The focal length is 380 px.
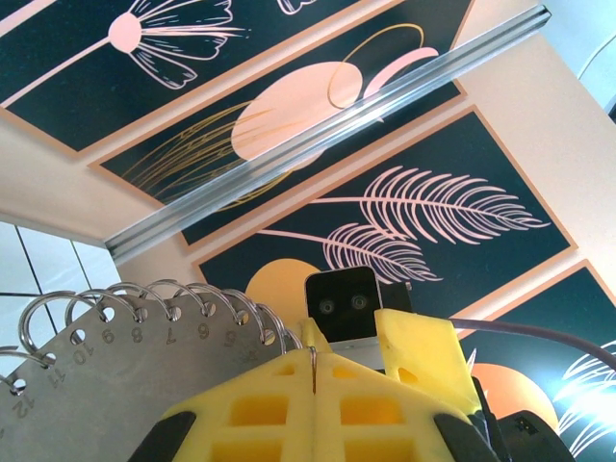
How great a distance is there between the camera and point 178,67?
1.380 feet

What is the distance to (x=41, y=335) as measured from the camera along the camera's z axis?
409 mm

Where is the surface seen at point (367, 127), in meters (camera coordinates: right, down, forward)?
(0.120, -0.208, 0.749)

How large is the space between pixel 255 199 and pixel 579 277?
606mm

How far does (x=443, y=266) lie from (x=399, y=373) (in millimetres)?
616

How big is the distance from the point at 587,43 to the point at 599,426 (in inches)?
78.01

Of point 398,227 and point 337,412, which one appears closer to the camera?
point 337,412

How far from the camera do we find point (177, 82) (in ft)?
1.449

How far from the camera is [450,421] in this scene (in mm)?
62

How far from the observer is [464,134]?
0.733 metres

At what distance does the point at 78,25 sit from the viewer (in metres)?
0.322

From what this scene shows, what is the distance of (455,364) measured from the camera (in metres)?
0.118

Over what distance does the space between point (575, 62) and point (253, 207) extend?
210.7 centimetres

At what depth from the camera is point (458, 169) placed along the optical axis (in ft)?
2.367

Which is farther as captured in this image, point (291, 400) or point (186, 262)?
point (186, 262)

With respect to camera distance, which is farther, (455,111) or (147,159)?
(455,111)

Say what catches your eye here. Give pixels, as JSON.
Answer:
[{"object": "numbered steel plate", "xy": [115, 371]}]

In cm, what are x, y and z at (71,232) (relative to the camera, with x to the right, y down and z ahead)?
(-35.8, -0.1, 57.7)
